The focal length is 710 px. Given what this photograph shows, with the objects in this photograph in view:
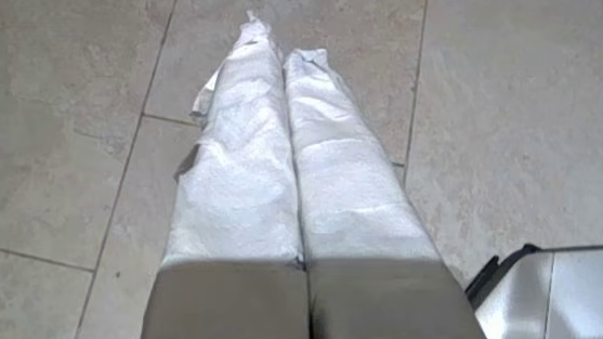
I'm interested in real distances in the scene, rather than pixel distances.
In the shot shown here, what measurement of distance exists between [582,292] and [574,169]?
0.360 m

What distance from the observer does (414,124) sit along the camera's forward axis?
959 millimetres

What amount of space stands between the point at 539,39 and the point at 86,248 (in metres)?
0.675

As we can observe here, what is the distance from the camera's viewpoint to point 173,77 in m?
0.966

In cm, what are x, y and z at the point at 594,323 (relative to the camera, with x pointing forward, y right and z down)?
(61.5, 23.3, 12.2)

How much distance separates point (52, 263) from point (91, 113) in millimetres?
209

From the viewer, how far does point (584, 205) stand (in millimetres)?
933

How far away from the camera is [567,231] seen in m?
0.919

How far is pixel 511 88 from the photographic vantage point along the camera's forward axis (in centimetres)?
98.5

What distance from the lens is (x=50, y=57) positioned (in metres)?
0.968

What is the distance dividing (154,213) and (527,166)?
481 millimetres

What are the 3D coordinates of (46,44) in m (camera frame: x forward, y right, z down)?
(0.974, -0.371, -0.179)

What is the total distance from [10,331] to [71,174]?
8.18 inches

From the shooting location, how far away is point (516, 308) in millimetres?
609

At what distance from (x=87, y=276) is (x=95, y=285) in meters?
0.016

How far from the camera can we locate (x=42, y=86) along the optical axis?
950 millimetres

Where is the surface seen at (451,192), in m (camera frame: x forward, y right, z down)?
(0.929, 0.185, 0.026)

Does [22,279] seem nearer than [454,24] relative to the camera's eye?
Yes

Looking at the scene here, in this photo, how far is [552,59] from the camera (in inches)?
39.46
